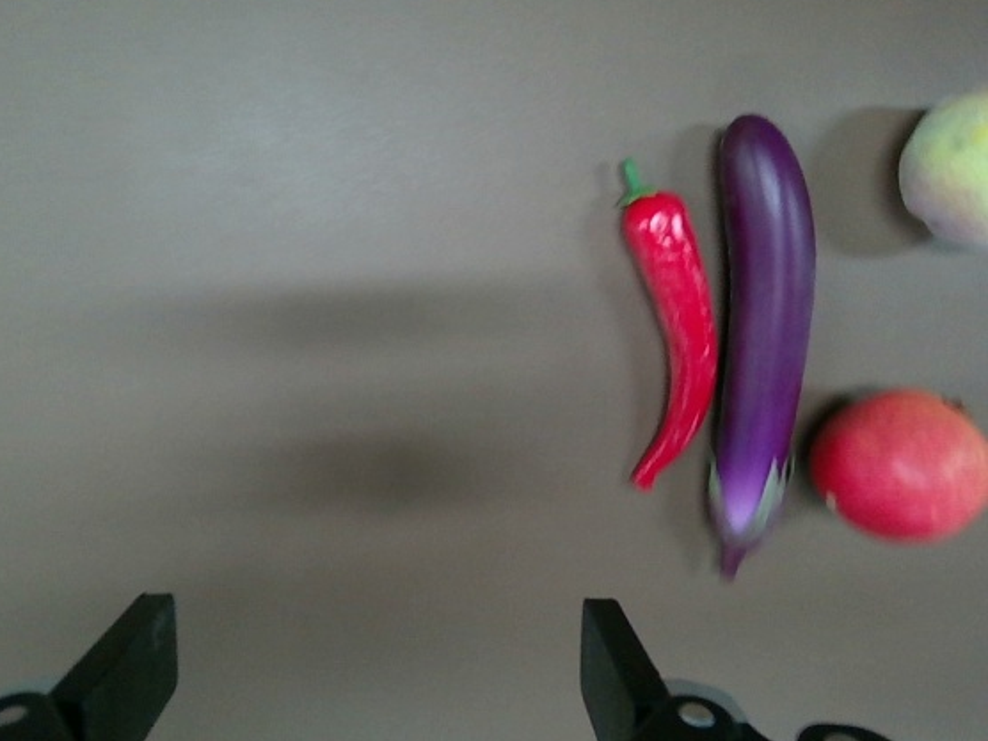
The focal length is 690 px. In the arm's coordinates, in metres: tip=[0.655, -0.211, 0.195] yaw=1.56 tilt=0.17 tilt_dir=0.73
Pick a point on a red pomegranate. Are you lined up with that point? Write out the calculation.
Red pomegranate: at (900, 464)
Going straight down, the gripper lands at: (359, 388)
Error right in the image ≈ 0.275 m
Error up in the image ≈ -0.042 m
Image right, in the arm's axes = (cos(yaw), sin(yaw)) = (cos(1.56), sin(1.56)) = (0.011, 1.000)
Image up, in the arm's axes = (-sin(yaw), cos(yaw)) = (-1.000, 0.011)
Move = error right · image right + error up · image up = 0.275 · (0.011, 1.000) + (-0.042) · (-1.000, 0.011) = (0.045, 0.275) m
Goal = tip + move = (0.655, -0.211) + (0.045, 0.275) = (0.700, 0.064) m
Length of the move = √(0.045² + 0.275²) = 0.279 m
Lined up (within 0.02 m)? 0.279 ≥ 0.02, so no
